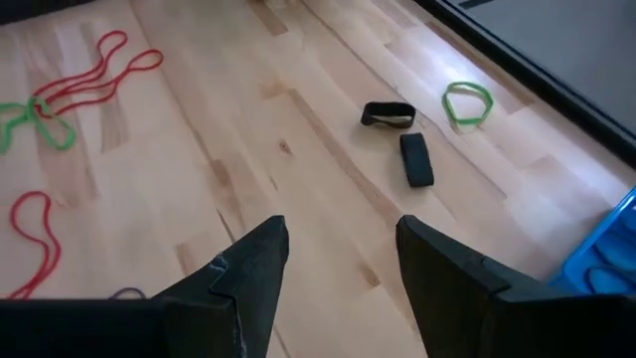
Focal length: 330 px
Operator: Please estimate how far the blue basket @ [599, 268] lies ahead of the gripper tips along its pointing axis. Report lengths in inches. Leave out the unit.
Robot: 4.6
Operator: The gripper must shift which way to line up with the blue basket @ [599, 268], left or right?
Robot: right
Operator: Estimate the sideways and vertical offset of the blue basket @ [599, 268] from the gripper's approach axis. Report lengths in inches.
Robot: right by 8.5, down by 4.0
